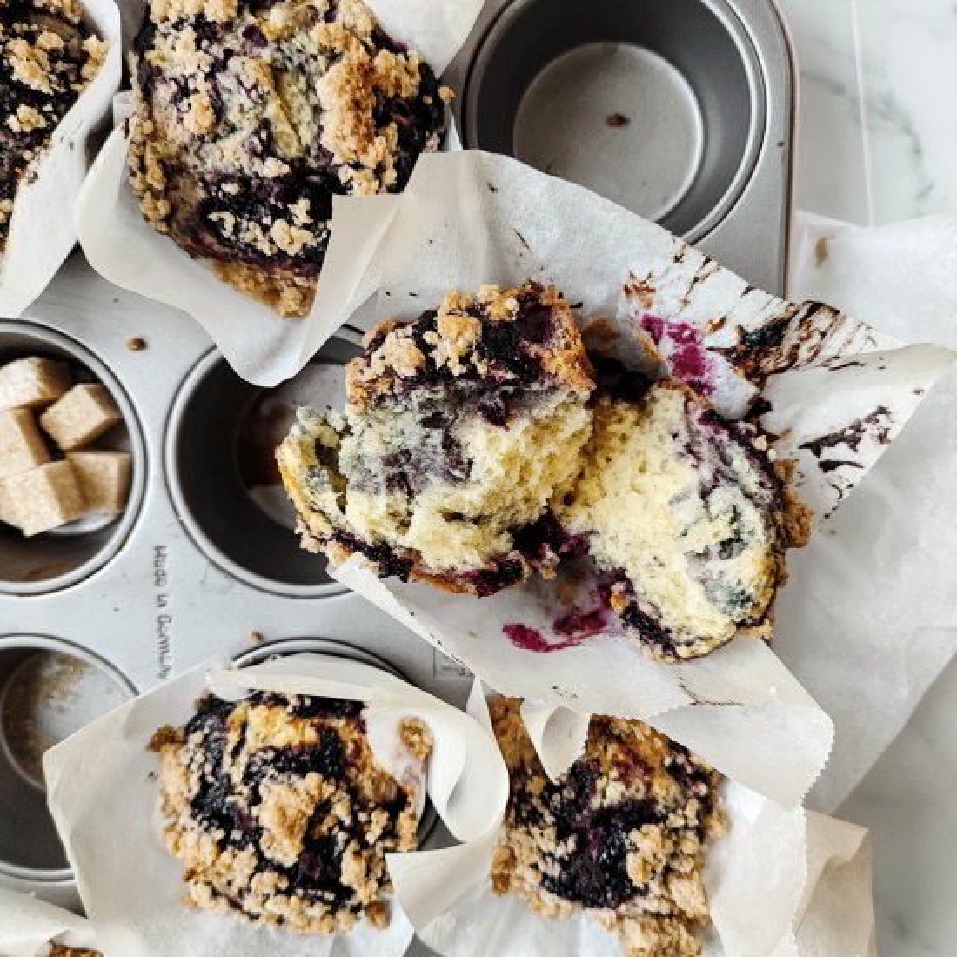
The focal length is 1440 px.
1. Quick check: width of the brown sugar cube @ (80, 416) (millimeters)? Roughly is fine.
Something like 14mm.
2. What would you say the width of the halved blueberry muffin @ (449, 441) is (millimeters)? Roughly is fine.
The halved blueberry muffin @ (449, 441): about 72mm.
